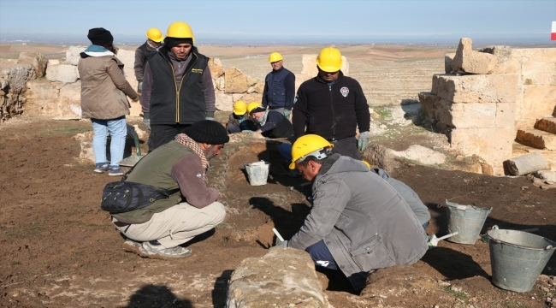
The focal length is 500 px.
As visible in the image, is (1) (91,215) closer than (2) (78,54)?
Yes

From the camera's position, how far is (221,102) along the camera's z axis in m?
11.8

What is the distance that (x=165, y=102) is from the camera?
5328 mm

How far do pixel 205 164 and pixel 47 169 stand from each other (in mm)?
3562

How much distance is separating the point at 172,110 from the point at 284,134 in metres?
3.42

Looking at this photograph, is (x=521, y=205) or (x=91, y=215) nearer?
(x=91, y=215)

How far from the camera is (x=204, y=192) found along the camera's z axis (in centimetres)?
402

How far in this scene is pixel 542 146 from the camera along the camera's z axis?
966 centimetres

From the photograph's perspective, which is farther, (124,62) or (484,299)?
(124,62)

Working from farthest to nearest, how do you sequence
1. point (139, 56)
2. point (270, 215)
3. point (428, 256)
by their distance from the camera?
point (139, 56) > point (270, 215) > point (428, 256)

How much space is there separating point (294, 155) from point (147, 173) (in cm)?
116

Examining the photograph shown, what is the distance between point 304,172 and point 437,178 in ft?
13.1

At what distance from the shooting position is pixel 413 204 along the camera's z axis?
4484 mm

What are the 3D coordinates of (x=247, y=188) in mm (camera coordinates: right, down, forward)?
(-418, 477, 6863)

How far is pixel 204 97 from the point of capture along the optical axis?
5586mm

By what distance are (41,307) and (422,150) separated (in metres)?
6.79

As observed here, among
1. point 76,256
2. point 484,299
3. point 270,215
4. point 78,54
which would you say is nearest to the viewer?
point 484,299

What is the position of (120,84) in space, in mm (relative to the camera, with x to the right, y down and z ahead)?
(-1886, -833, 5953)

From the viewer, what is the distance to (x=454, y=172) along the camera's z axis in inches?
294

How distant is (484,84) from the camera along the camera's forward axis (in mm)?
8883

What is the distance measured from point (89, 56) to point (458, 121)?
6.39m

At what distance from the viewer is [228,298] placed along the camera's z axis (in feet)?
8.75

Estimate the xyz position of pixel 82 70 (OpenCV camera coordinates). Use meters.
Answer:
(-2.32, -0.99, 5.91)
